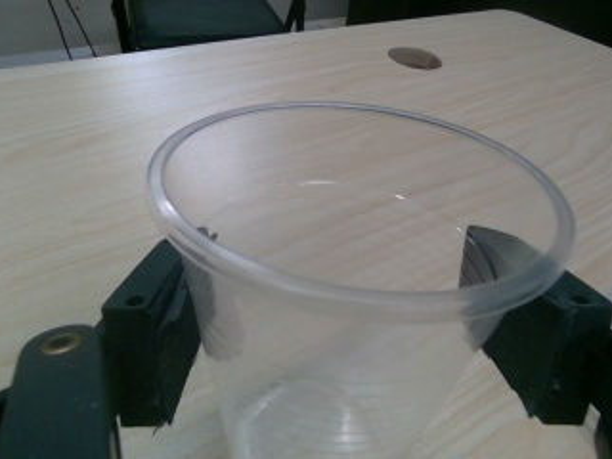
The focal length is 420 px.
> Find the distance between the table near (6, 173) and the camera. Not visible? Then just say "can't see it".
approx. 203 mm
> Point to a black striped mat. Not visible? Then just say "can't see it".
can't see it
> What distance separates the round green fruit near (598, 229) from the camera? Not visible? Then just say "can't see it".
can't see it
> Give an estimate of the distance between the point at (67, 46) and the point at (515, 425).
approx. 1449 mm
